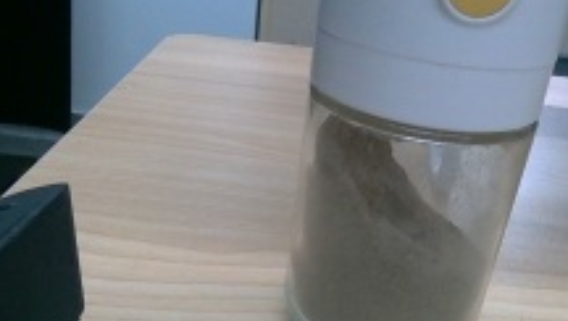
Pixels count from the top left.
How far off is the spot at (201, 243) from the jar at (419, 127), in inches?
4.9 in
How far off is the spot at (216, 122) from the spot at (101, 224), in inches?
5.4 in
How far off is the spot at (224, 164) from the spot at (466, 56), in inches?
7.5 in
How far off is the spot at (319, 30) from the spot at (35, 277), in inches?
3.8 in
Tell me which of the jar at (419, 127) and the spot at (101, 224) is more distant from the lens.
the spot at (101, 224)
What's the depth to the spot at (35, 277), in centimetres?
7.8 cm
